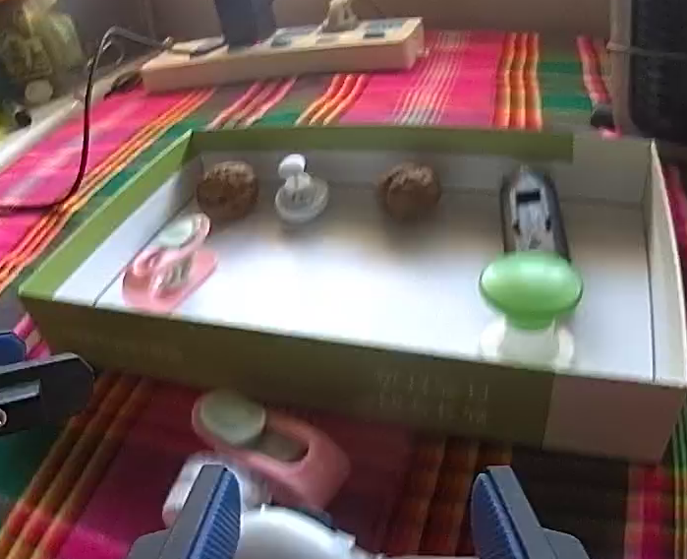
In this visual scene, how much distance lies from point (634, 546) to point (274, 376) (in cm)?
11.9

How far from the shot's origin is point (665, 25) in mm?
248

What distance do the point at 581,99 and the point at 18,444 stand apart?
0.38 m

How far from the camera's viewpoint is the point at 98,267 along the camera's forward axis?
262 mm

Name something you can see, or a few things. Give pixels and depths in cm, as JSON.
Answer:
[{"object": "shallow green-walled box", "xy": [306, 373], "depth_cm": 18.2}]

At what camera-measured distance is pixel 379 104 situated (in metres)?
0.40

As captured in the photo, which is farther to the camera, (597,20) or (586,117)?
(597,20)

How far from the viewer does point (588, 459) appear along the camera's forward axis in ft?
0.54

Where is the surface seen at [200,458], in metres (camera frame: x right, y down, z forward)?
(-0.046, 0.057, 0.185)

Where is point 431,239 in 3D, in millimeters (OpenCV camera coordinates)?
(38, -17, 261)

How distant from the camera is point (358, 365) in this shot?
17.1 cm

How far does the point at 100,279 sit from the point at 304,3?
492 mm

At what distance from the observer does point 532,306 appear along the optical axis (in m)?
0.17

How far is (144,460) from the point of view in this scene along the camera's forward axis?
0.19 m

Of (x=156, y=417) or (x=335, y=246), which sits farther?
(x=335, y=246)

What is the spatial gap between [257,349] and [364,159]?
5.60 inches

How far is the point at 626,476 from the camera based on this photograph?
0.16 m

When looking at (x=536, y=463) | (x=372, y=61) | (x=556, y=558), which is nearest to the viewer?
(x=556, y=558)
